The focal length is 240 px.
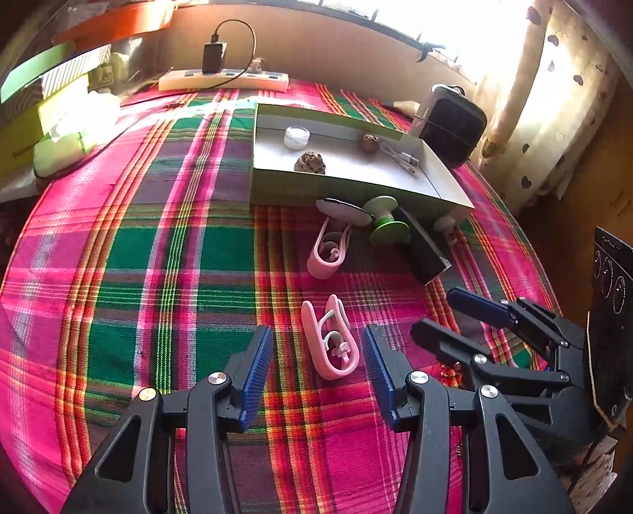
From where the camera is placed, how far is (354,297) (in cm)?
16.7

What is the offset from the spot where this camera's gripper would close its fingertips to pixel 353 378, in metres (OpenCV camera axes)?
(0.022, 0.031, 0.005)

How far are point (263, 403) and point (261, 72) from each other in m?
0.525

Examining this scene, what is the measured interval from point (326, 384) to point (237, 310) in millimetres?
68

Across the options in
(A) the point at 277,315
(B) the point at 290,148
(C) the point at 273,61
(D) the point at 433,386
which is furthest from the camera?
(C) the point at 273,61

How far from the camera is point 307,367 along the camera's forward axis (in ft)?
0.436

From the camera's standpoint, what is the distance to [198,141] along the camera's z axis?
0.221 metres

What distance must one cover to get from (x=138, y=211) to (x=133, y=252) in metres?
0.042

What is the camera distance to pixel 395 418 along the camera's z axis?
6.3 centimetres

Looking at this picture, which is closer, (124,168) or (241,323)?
(241,323)

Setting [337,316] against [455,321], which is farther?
[455,321]

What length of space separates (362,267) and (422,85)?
2.240 ft

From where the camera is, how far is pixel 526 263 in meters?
0.291

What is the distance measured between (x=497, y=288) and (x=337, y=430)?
23.5 cm

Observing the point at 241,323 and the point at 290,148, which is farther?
the point at 290,148

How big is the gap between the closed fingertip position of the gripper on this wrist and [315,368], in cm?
2.3

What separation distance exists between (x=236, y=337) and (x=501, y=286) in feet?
0.941

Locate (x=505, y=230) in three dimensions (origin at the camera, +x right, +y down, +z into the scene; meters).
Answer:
(0.323, -0.066, 0.320)

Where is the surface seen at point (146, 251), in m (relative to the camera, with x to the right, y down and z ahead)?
(-0.120, -0.012, 0.141)

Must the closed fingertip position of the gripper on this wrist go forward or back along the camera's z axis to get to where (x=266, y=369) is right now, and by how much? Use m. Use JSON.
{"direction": "back", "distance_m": 0.030}

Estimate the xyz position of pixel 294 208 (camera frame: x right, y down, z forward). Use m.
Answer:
(-0.018, -0.050, 0.196)

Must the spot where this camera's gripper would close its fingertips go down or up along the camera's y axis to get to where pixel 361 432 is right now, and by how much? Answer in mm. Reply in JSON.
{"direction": "down", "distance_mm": 60}

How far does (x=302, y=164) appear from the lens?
197 mm

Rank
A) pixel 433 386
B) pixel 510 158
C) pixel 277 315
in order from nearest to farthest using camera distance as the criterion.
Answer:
pixel 433 386
pixel 277 315
pixel 510 158

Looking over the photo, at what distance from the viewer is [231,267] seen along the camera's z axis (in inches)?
6.09

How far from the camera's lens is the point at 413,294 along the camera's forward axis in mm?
183

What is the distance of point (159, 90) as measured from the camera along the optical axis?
29.7 cm
